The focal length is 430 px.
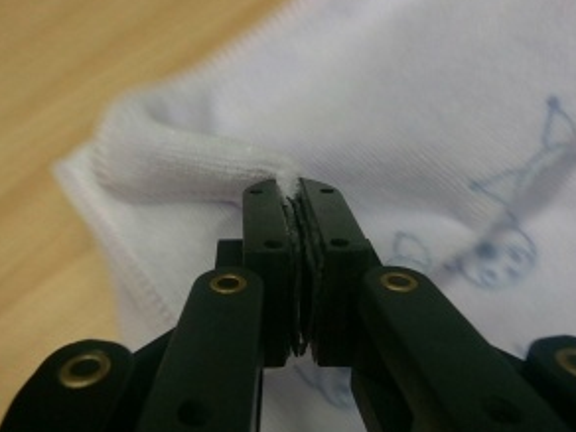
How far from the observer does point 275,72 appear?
0.172 meters

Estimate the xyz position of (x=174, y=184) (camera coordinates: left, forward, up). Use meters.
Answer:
(0.038, 0.141, 0.010)

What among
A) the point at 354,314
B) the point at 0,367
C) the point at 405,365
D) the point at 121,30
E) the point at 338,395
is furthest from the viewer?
the point at 121,30

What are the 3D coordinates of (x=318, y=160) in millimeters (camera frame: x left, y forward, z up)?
(-10, 146, 19)

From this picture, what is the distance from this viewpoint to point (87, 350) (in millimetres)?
62

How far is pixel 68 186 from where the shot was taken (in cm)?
16.0

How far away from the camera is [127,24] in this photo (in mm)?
194

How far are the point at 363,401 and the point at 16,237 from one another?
0.477 ft

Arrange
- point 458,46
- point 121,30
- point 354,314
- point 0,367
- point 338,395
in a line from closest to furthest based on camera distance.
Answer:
point 354,314, point 338,395, point 0,367, point 458,46, point 121,30

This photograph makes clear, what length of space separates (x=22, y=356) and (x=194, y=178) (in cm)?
8.5

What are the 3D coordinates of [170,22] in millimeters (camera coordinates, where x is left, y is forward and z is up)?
(53, 190, 87)

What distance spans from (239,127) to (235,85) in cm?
2.1

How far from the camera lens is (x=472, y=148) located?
0.133 metres

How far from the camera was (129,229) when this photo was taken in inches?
5.67

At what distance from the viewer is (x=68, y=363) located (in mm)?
59

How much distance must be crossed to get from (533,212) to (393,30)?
3.49 inches

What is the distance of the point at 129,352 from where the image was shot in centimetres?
6.2

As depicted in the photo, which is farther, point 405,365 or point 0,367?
point 0,367

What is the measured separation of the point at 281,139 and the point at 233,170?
3.5cm

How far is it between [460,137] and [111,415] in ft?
0.407

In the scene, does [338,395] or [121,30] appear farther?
[121,30]

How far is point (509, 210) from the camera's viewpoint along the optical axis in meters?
0.123

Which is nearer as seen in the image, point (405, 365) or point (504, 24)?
point (405, 365)
